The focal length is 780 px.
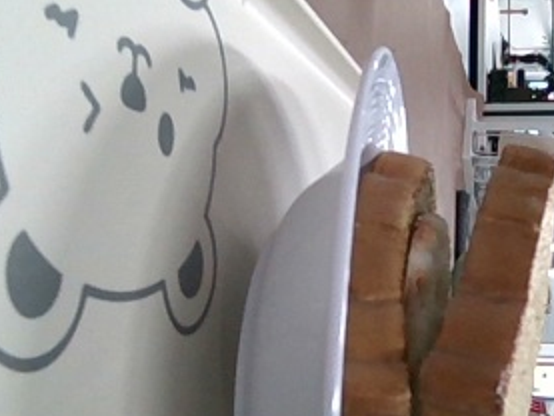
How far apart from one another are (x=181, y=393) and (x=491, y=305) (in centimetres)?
8.5

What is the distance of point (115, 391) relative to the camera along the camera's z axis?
0.575ft

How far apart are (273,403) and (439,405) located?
0.119ft

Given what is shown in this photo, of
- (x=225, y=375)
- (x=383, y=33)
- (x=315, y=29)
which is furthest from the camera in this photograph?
(x=383, y=33)

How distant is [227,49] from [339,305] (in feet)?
0.362

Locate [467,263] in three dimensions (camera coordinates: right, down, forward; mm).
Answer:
(47, 14, 186)

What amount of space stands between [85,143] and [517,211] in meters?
0.108

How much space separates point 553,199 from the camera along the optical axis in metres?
0.211

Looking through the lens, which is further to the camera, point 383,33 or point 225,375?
point 383,33

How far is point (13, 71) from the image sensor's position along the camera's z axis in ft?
0.471

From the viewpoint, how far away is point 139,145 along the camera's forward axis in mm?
186

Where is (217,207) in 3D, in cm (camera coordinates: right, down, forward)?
(-1.7, 0.0, 23.1)

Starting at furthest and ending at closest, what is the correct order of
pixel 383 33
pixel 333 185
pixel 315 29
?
pixel 383 33, pixel 315 29, pixel 333 185

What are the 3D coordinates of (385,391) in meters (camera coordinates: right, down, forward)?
(0.023, 0.039, 0.163)

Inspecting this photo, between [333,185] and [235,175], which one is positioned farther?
[235,175]

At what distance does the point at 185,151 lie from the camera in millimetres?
210

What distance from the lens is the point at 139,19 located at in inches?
7.35

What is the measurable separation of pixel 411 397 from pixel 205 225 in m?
0.083

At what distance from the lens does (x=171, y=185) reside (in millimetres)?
202

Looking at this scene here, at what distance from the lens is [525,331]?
18.2 centimetres

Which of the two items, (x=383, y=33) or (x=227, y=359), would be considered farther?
(x=383, y=33)

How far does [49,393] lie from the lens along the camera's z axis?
0.499 ft

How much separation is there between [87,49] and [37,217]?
3.9 cm
